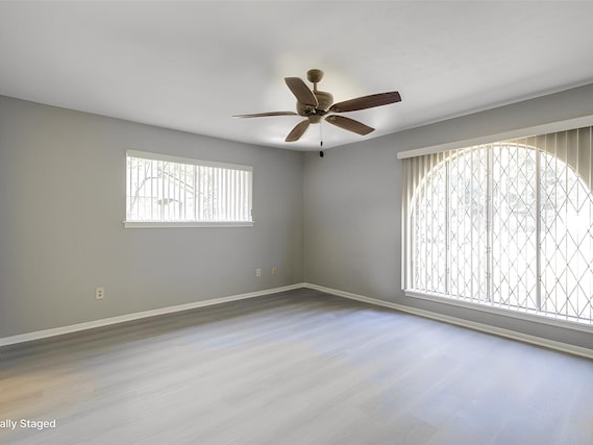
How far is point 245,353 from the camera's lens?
9.14 feet

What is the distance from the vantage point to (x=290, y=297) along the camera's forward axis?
4796 millimetres

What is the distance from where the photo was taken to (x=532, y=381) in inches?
91.4

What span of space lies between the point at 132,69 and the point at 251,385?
2546 millimetres

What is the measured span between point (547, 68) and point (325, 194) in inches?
126

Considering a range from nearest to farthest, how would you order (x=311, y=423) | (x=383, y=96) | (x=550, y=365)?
(x=311, y=423), (x=383, y=96), (x=550, y=365)

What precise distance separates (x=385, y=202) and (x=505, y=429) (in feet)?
9.64

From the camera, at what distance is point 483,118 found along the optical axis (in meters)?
3.39

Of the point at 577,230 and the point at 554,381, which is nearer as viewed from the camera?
the point at 554,381

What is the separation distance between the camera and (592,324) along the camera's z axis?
2.73m

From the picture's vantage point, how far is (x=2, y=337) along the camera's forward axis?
2.96 m

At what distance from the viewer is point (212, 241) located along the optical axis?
4431mm

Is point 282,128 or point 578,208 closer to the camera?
point 578,208

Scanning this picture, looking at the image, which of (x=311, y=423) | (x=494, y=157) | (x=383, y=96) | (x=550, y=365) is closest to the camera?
(x=311, y=423)

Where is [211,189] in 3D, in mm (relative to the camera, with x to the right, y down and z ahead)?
(-1208, -471, 4462)

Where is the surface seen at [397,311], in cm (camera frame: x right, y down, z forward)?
(131, 115, 411)

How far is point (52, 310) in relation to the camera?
3.23 m

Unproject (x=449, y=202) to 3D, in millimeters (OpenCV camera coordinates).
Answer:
(1791, -232, 3725)

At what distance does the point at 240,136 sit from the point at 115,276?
2356 mm

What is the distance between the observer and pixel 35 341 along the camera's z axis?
3.06 metres

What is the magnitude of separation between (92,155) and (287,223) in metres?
2.91

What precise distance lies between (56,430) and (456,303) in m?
3.67

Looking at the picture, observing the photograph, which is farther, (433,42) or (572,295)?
(572,295)
